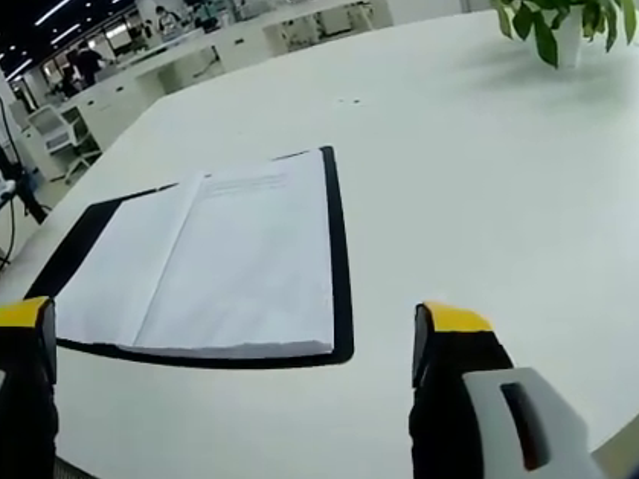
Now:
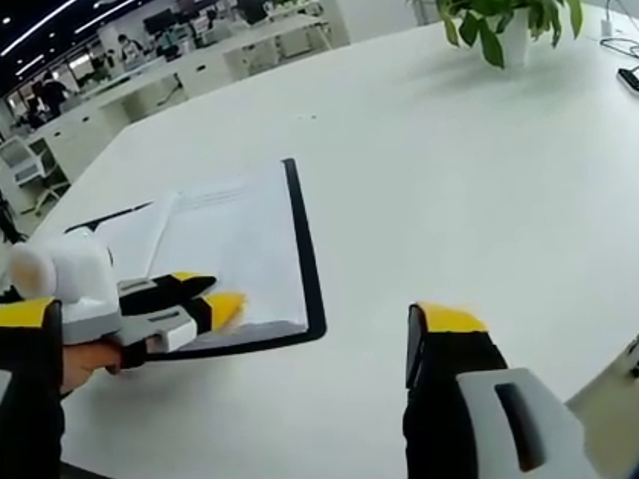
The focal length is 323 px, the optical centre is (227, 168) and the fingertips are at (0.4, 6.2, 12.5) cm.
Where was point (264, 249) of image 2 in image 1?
[294, 246]
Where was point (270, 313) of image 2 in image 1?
[294, 327]
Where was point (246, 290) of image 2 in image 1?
[271, 293]
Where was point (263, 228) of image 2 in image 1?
[294, 221]
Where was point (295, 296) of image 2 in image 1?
[323, 308]
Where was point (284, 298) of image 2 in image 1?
[311, 309]
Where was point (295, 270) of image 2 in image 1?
[326, 277]
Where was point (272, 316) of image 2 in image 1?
[297, 333]
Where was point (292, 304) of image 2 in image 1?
[318, 318]
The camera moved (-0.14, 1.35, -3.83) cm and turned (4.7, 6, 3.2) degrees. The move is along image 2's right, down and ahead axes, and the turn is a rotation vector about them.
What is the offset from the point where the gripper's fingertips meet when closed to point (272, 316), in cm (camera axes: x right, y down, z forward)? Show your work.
In image 1: (297, 333)
Lens distortion: large, but it has little effect on this depth
Without the rotation = (297, 333) rotated by (-4.7, -6, -3.2) degrees = (275, 361)
Parallax in y = 361 - 316 = 45 px
Pixels from centre = 361 - 168 = 193 px
Depth = (focal length × move down - pixels from centre × move ahead) / parallax = (323 × 1.35 - 193 × (-3.83)) / 45 = (436.05 - (-739.19)) / 45 = 1175.24 / 45 = 26.1 cm
Right of the camera ≈ 3.9 cm
Down from the camera ≈ 13.1 cm
From the fingertips = (right, down, depth) - fingertips = (3.9, 13.1, 26.1) - (0.4, 6.2, 12.5) = (3.5, 6.9, 13.6) cm
Would the fingertips close on that exact spot? no
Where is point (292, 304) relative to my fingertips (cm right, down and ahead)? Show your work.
In image 1: (318, 318)
Lens distortion: too large to triangulate
Depth by eye ≈ 26.1 cm
Right of the camera ≈ 5.6 cm
Down from the camera ≈ 11.9 cm
From the fingertips = (right, down, depth) - fingertips = (5.6, 11.9, 26.1) - (0.4, 6.2, 12.5) = (5.2, 5.7, 13.6) cm
Would the fingertips close on that exact spot? no
